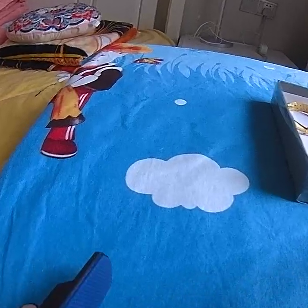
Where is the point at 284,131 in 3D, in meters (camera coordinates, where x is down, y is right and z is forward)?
(-0.023, 0.119, 0.224)

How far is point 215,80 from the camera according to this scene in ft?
1.12

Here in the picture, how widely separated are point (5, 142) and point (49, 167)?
1.183 ft

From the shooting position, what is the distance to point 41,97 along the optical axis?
0.63 meters

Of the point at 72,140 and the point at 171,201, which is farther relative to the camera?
the point at 72,140

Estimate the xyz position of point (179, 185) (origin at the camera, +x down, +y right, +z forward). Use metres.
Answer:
(0.022, 0.018, 0.186)

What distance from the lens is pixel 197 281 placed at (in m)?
0.13

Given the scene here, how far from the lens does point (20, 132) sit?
50.2 cm

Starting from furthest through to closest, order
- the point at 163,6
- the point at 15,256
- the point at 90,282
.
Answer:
the point at 163,6, the point at 15,256, the point at 90,282

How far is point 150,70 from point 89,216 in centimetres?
24.6

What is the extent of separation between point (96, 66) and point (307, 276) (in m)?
0.35

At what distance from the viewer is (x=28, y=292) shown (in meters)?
0.12

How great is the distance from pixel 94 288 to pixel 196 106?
0.720 feet

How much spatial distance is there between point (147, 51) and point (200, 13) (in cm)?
87.3

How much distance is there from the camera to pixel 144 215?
6.49 inches

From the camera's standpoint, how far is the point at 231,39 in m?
1.17

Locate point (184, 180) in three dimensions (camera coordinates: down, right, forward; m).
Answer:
(0.019, 0.022, 0.189)

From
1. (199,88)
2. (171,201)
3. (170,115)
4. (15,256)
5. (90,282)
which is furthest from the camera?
(199,88)

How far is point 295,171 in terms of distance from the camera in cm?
18.3

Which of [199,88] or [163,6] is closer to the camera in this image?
[199,88]

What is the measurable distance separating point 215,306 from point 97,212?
0.09 m

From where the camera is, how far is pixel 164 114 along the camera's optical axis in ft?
0.86

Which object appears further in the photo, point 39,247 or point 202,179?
point 202,179
